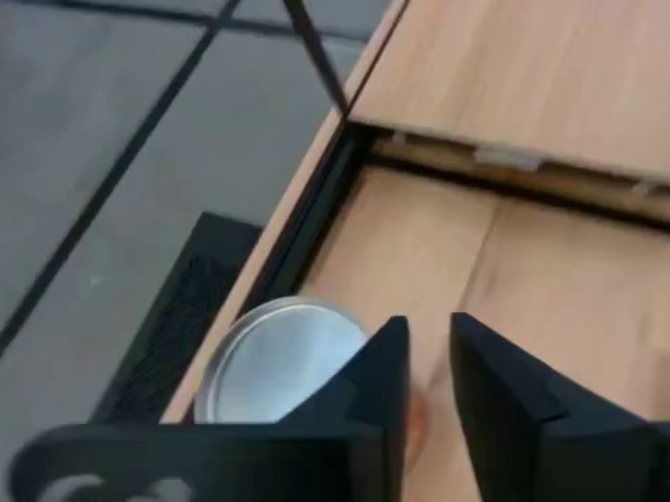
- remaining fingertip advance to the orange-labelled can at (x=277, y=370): 3.9 cm
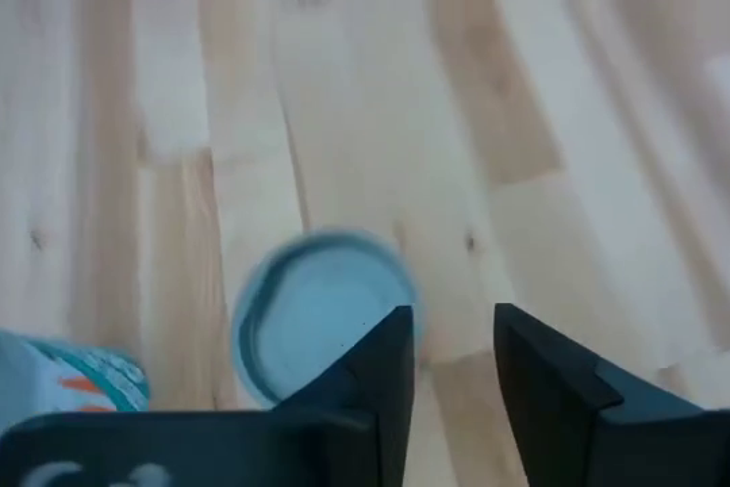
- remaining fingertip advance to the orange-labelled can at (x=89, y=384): 4.3 cm
